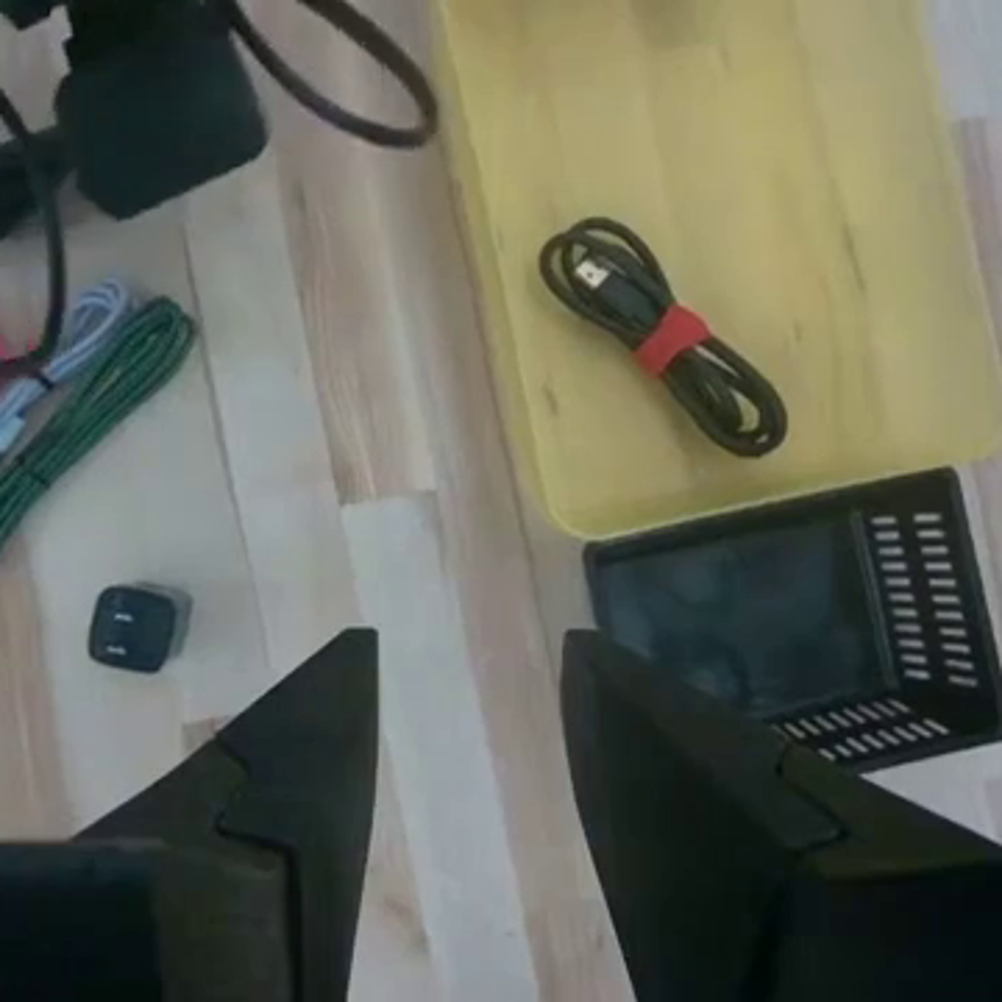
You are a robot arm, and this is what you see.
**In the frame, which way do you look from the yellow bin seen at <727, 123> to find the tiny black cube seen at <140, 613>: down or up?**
Down

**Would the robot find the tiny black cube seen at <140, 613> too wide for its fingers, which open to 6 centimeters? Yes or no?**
No

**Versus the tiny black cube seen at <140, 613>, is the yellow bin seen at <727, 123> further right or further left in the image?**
Right

